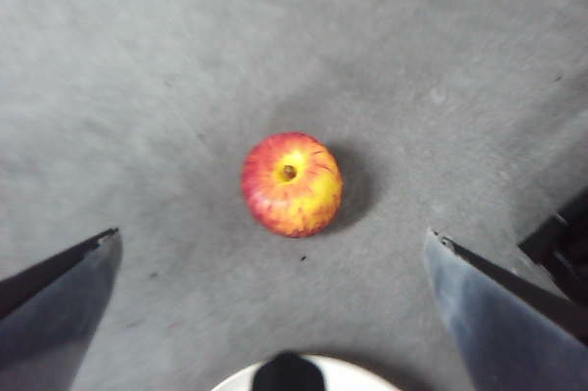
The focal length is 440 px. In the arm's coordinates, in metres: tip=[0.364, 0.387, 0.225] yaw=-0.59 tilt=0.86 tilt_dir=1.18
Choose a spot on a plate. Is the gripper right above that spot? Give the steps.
Plate: at (341, 375)
Where the gripper would land: (341, 317)
Error right in the image ≈ 0.000 m
Error up in the image ≈ -0.035 m
Image right, in the arm's axes = (cos(yaw), sin(yaw)) = (cos(-0.59), sin(-0.59)) = (0.831, -0.556)
Image up, in the arm's axes = (-sin(yaw), cos(yaw)) = (0.556, 0.831)
Move = error right × image right + error up × image up = 0.000 × (0.831, -0.556) + (-0.035) × (0.556, 0.831) = (-0.019, -0.029) m
Target = tip + move = (0.364, 0.387) + (-0.019, -0.029) = (0.345, 0.358) m
Distance to move = √((-0.019)² + (-0.029)²) = 0.035 m
Lined up (within 0.02 m)? 0.035 ≥ 0.02, so no
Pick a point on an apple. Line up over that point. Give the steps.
Apple: at (291, 181)
Where the gripper would land: (341, 317)
Error right in the image ≈ -0.021 m
Error up in the image ≈ 0.075 m
Image right, in the arm's axes = (cos(yaw), sin(yaw)) = (cos(-0.59), sin(-0.59)) = (0.831, -0.556)
Image up, in the arm's axes = (-sin(yaw), cos(yaw)) = (0.556, 0.831)
Move = error right × image right + error up × image up = -0.021 × (0.831, -0.556) + 0.075 × (0.556, 0.831) = (0.024, 0.074) m
Target = tip + move = (0.364, 0.387) + (0.024, 0.074) = (0.388, 0.461) m
Distance to move = √(0.024² + 0.074²) = 0.078 m
Lined up before the move (within 0.02 m)? 0.078 ≥ 0.02, so no
